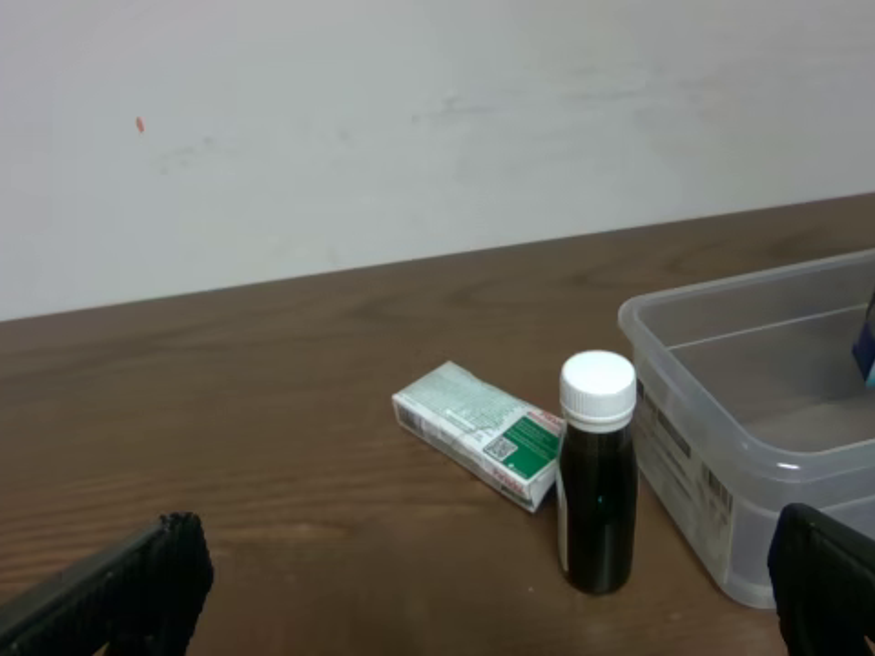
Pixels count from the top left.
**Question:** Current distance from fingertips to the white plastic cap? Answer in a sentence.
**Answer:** The distance from the fingertips to the white plastic cap is 5.6 inches.

